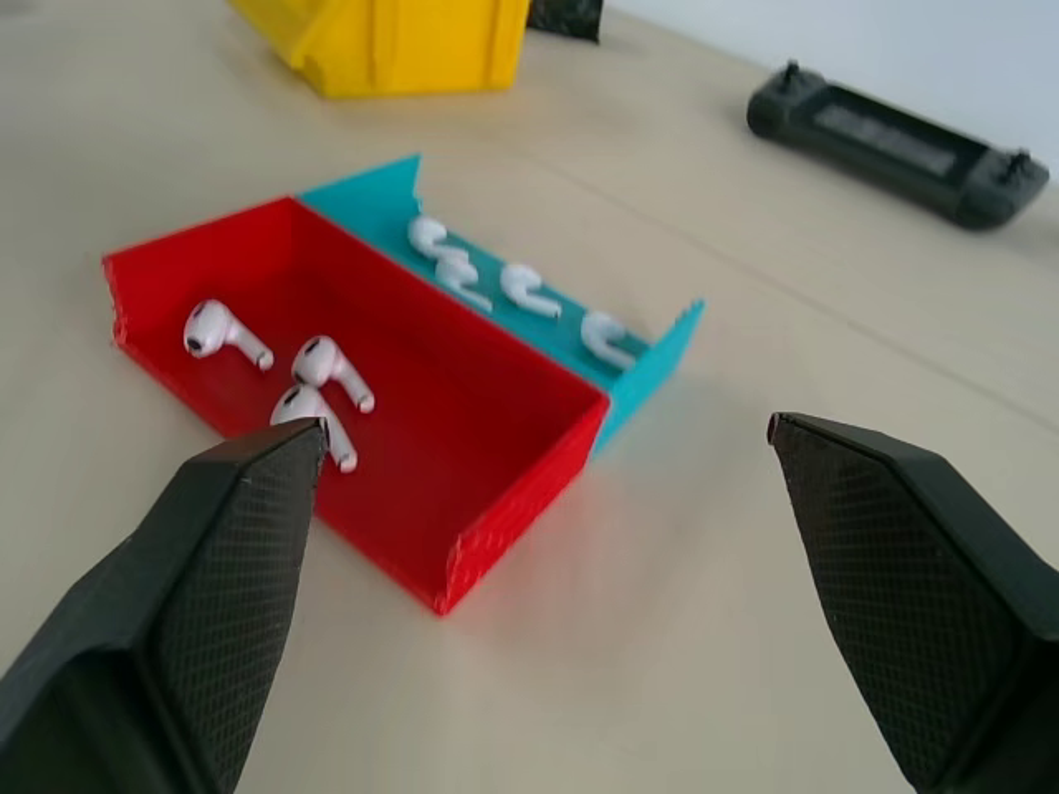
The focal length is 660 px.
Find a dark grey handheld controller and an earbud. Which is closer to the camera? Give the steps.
Dark grey handheld controller: pixel (980, 186), depth ~ 47.0 cm
Earbud: pixel (321, 363), depth ~ 23.1 cm
Compare the depths: 23.1 < 47.0
Closer: earbud
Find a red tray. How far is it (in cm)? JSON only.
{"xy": [480, 429], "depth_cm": 23.8}
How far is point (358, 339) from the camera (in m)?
0.26
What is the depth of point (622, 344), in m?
0.29
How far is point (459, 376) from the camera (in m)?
0.25
